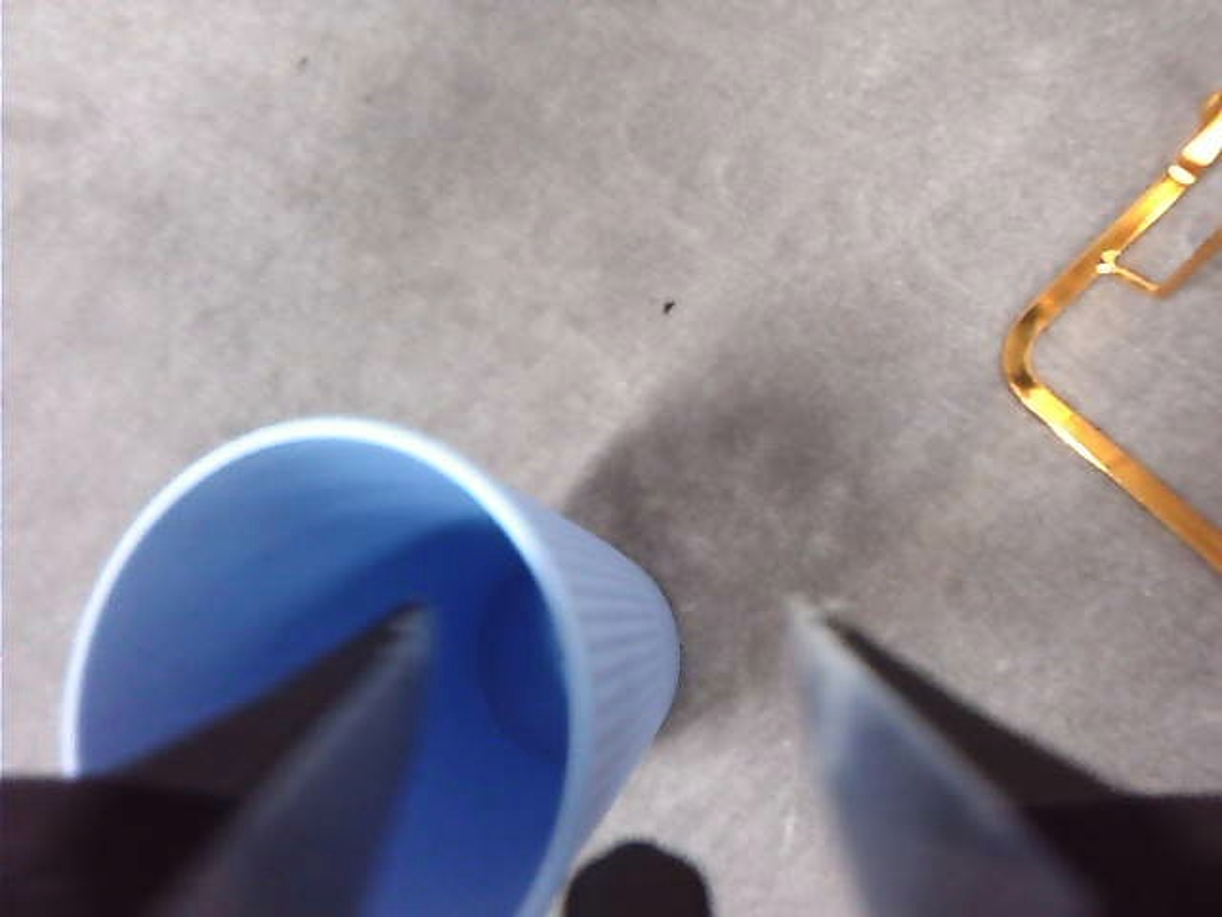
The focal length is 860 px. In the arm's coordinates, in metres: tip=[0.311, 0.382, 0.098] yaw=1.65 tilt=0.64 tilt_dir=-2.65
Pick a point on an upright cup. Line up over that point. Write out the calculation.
Upright cup: pixel (491, 650)
Where the gripper would land: (625, 621)
Offset right in the picture: about -0.058 m
Offset up in the picture: about -0.006 m
Picture right, in the arm's axes = (cos(yaw), sin(yaw)) = (cos(1.65), sin(1.65)) = (-0.079, 0.997)
Picture up, in the arm's axes = (-sin(yaw), cos(yaw)) = (-0.997, -0.079)
Move = offset right * picture right + offset up * picture up = -0.058 * (-0.079, 0.997) + (-0.006) * (-0.997, -0.079) = (0.011, -0.057) m
Target = tip + move = (0.311, 0.382) + (0.011, -0.057) = (0.322, 0.325) m
Length of the move = sqrt(0.011^2 + (-0.057)^2) = 0.058 m
Already lined up (within 0.02 m)? 0.058 >= 0.02, so no
